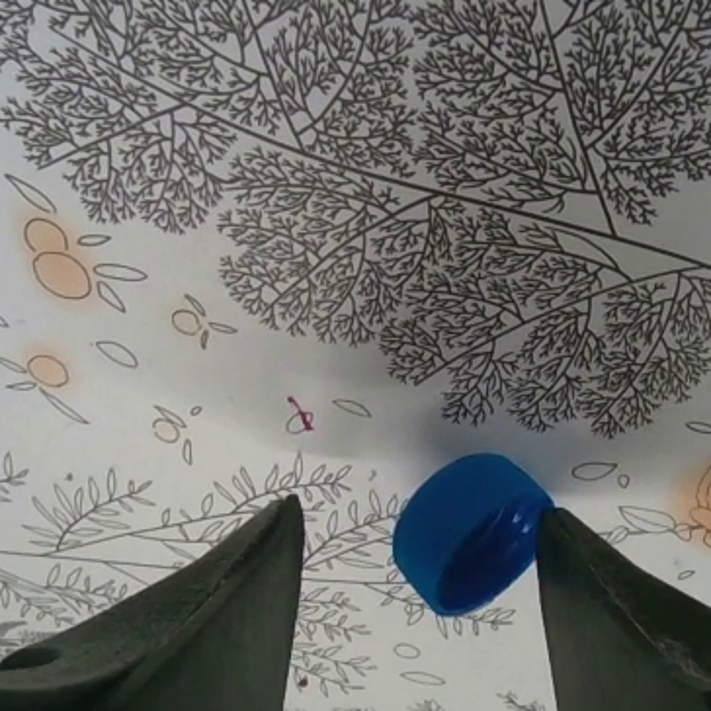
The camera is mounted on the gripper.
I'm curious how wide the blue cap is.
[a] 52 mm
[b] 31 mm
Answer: [b] 31 mm
